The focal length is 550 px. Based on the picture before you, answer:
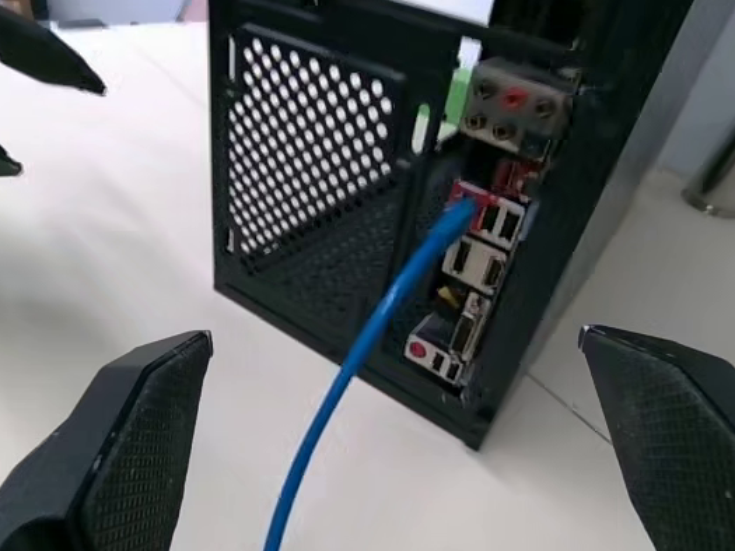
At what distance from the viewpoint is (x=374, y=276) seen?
0.869ft

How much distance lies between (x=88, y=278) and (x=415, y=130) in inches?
8.68

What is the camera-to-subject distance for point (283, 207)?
27.6 centimetres

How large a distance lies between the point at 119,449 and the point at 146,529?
1.4 cm

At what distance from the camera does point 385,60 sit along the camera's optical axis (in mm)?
209

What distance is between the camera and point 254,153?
0.27 m

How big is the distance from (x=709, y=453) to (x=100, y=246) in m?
0.35

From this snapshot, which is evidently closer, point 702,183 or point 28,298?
point 28,298

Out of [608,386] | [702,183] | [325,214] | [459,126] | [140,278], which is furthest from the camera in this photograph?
[702,183]

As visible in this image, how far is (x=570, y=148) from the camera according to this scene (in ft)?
0.62

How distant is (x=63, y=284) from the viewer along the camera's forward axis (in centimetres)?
31.5

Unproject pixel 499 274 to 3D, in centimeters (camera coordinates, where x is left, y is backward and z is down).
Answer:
(-5.3, -22.8, 0.0)

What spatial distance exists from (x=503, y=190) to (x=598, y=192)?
0.03m

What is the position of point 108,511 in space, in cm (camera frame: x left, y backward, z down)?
(2.9, -5.9, 2.6)

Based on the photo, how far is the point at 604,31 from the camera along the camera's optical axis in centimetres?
16.5

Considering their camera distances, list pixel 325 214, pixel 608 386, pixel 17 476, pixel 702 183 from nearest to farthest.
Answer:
pixel 17 476, pixel 608 386, pixel 325 214, pixel 702 183

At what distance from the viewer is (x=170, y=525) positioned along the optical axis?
7.8cm

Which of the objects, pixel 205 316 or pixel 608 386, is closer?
pixel 608 386

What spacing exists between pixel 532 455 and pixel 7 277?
306 millimetres

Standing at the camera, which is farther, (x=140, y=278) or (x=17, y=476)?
(x=140, y=278)

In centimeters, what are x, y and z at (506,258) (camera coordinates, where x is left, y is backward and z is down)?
(-5.5, -22.2, -0.7)

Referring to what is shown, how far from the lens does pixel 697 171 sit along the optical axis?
0.55m
